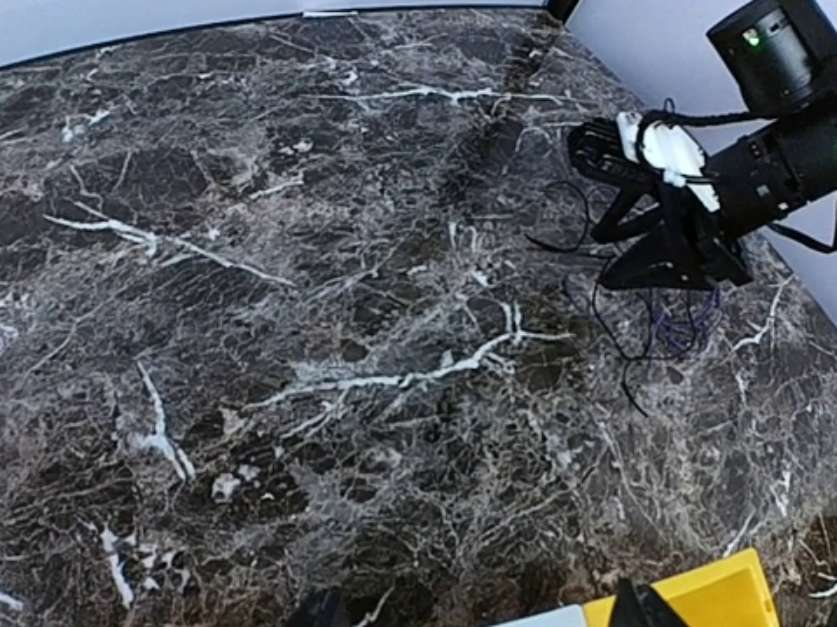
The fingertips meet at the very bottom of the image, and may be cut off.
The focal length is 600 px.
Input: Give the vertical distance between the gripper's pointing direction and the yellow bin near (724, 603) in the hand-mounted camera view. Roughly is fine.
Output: I'd say 18 centimetres down.
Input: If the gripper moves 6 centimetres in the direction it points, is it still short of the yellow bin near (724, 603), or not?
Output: yes
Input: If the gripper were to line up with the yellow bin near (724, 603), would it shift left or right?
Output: My answer: right.
